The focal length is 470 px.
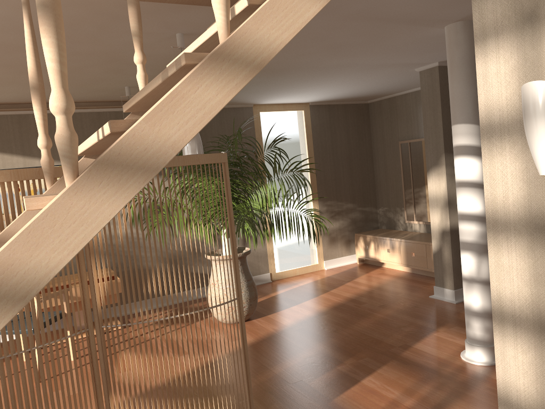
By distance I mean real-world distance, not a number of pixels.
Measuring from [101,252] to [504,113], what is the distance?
5.90 feet

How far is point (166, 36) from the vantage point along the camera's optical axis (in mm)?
3147

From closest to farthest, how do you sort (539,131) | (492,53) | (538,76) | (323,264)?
(539,131), (538,76), (492,53), (323,264)

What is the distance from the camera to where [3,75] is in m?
3.75

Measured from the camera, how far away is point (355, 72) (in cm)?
469

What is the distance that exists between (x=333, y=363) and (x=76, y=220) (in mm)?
2960

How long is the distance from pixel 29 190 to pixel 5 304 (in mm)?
1188

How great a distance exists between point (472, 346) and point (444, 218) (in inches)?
65.6

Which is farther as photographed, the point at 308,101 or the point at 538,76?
the point at 308,101

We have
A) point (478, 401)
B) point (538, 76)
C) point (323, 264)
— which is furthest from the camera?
point (323, 264)

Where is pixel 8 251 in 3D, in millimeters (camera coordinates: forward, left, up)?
(1008, 564, -99)

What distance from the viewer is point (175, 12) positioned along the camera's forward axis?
8.88 feet

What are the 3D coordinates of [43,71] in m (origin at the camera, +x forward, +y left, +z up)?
(3.75, 1.82, 1.05)

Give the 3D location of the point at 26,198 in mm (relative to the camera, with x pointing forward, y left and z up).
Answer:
(1085, 565, 13)

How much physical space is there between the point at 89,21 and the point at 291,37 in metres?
1.86

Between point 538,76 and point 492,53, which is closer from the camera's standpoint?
point 538,76

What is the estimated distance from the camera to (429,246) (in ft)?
18.7

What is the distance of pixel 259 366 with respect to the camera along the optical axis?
146 inches

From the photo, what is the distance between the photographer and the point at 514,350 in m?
1.68

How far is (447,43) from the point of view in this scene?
330cm

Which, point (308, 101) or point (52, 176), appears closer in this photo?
point (52, 176)

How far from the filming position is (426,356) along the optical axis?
360cm

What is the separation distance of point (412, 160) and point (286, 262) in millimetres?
2245
